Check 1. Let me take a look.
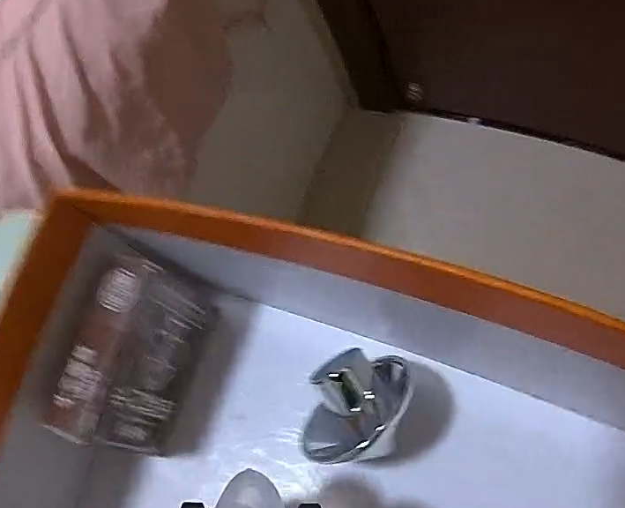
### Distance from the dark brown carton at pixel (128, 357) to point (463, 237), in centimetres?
69.1

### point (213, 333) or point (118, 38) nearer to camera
point (213, 333)

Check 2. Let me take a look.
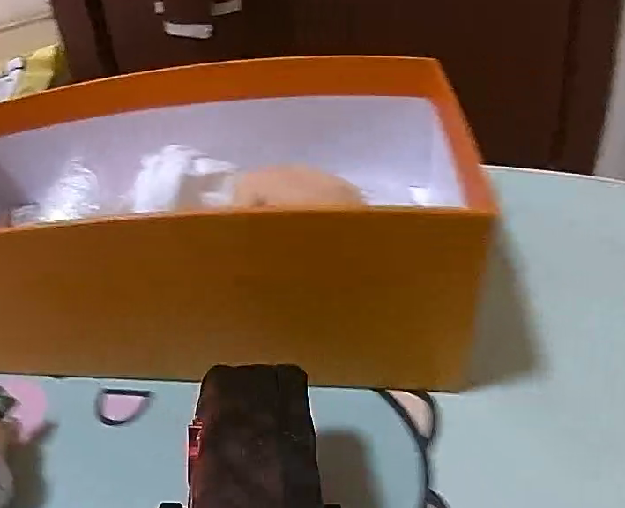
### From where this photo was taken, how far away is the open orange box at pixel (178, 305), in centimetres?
14.9

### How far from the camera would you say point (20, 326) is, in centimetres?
16.0

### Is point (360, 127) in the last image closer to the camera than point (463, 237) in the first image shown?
yes

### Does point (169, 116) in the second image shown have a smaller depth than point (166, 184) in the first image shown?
yes

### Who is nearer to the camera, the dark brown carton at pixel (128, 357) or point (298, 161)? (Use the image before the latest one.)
dark brown carton at pixel (128, 357)

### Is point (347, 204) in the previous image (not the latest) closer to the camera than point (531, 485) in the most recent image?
no

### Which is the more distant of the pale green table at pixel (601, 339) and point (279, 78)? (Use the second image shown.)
point (279, 78)

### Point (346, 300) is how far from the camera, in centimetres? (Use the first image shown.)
13.8

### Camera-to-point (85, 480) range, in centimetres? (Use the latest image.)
14.4

